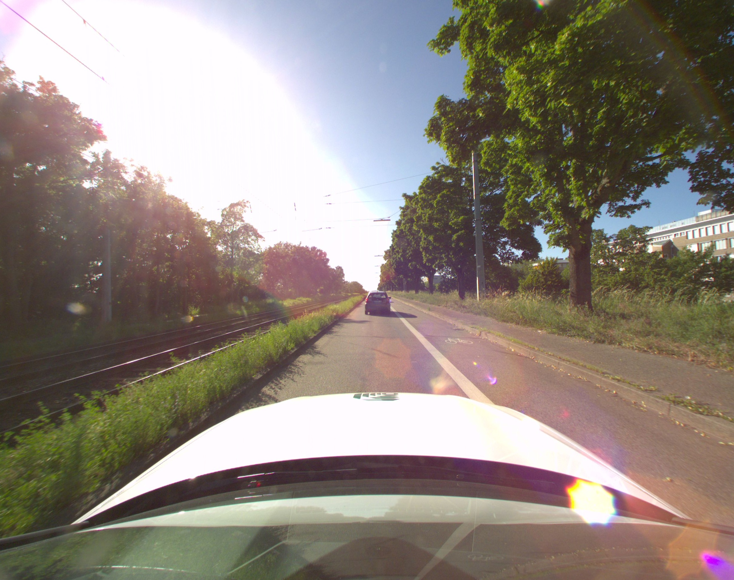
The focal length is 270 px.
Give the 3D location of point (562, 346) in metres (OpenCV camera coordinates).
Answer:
(4.48, 1.34, 6.44)

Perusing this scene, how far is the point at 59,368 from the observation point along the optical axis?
631 cm

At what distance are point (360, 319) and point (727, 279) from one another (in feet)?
217

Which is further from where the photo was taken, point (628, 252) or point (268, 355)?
point (628, 252)

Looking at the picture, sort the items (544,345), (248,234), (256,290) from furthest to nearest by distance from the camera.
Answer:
(256,290) > (248,234) > (544,345)

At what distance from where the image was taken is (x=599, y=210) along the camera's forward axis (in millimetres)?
8317

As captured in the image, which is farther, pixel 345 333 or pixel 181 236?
pixel 181 236

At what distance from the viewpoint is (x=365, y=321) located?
43.4ft

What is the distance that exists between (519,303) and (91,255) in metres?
30.1

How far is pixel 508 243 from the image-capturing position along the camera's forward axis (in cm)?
2458

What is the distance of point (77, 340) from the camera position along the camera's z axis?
9047 millimetres

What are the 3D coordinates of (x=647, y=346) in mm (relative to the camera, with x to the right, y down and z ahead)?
(5783, 1213, 5774)

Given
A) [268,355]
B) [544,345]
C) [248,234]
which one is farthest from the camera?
[248,234]

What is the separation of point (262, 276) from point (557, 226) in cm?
6183

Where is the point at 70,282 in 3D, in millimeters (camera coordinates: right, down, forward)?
(-24736, -509, 22534)

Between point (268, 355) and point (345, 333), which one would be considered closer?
point (268, 355)

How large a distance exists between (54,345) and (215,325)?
21.7ft

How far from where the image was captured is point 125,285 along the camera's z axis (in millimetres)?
28091

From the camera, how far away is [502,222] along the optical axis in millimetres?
12115

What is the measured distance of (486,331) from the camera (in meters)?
9.04

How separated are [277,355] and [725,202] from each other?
13350 millimetres

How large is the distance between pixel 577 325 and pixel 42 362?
47.4 ft

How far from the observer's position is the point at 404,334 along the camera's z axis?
30.6 ft
